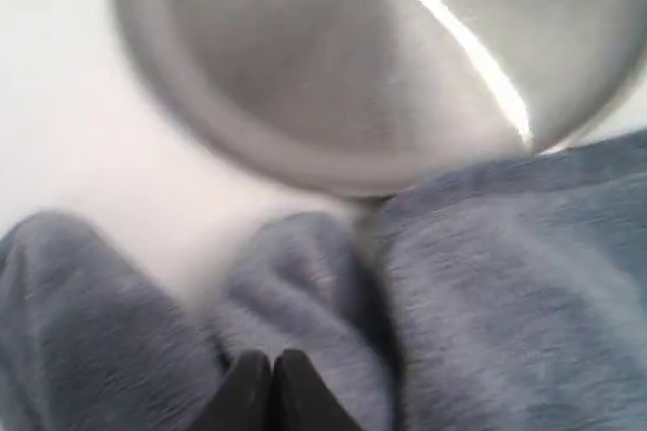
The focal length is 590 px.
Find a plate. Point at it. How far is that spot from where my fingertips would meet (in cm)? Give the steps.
Where the fingertips would meet: pixel (270, 426), depth ≈ 12.0 cm
Plate: pixel (361, 77), depth ≈ 27.3 cm
Ahead = object depth − fingertip depth = 27.3 − 12.0 = 15.3 cm
Right of the fingertips ≈ 4.3 cm
Down from the fingertips ≈ -11.6 cm
Distance = √(ahead² + right² + down²) = √(15.3² + 4.3² + (-11.6)²) = 19.7 cm
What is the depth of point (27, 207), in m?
0.291
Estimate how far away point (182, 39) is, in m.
0.294
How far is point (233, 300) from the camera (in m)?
0.220
